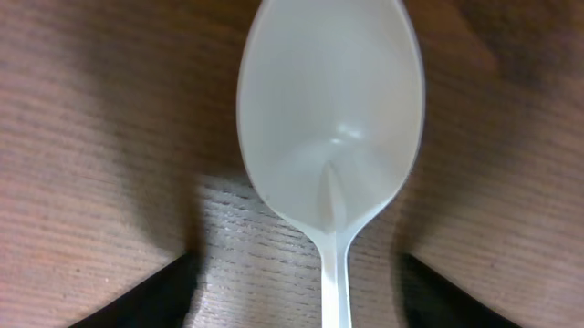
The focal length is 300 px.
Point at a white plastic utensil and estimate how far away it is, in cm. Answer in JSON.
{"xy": [331, 87], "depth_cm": 6.2}
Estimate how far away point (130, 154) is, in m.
0.076
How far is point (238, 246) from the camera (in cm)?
9.3
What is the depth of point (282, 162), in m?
0.070
